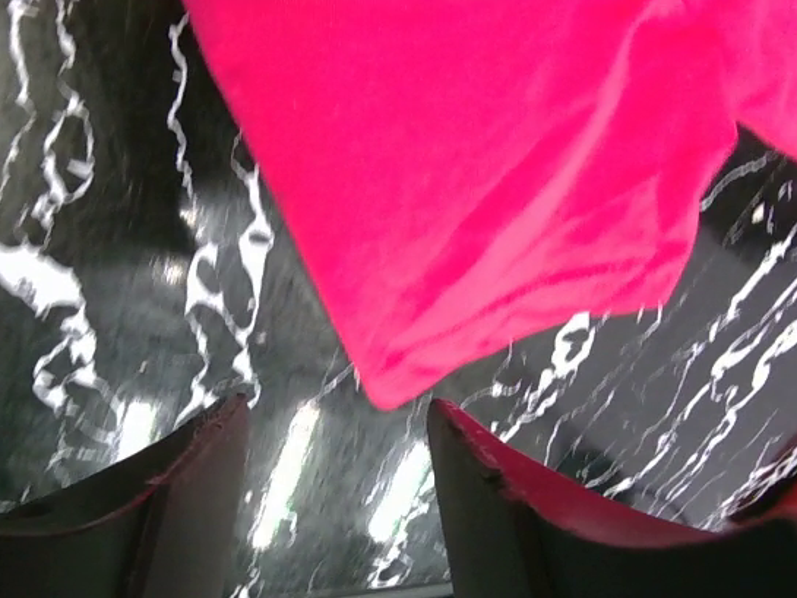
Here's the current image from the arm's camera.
[request] how far left-right is the hot pink soft cloth t-shirt at (490, 155) relative to the hand
Use cm.
[reply] 4.8 cm to the right.
[request] how far ahead along the gripper direction is the hot pink soft cloth t-shirt at (490, 155)
Use cm.
[reply] 8.0 cm.
